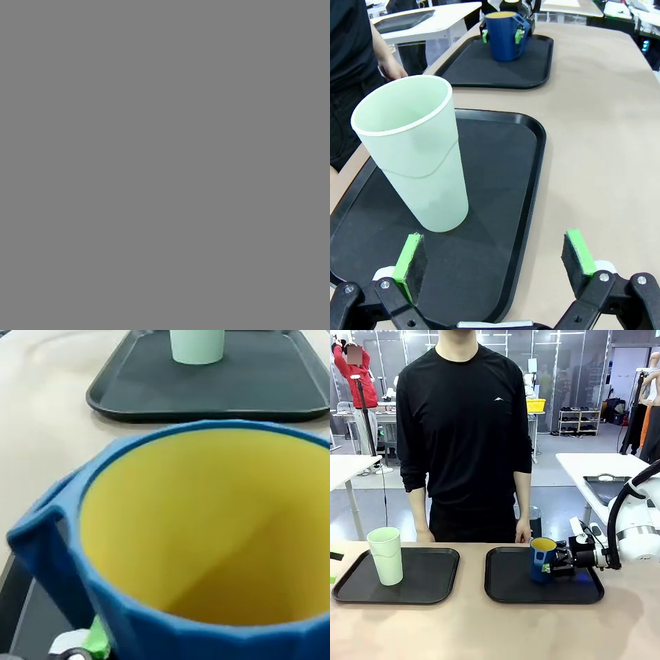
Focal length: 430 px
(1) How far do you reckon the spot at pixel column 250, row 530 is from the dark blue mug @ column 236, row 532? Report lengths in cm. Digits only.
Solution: 0.5
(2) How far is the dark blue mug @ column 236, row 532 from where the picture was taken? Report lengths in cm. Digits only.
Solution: 13.7
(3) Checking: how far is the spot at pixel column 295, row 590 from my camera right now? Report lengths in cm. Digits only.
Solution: 13.6
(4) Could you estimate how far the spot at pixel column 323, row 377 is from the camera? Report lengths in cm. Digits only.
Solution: 44.7
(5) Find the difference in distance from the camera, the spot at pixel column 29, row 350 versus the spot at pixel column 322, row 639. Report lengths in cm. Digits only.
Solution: 56.9
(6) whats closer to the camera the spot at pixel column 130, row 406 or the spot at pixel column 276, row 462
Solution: spot at pixel column 276, row 462
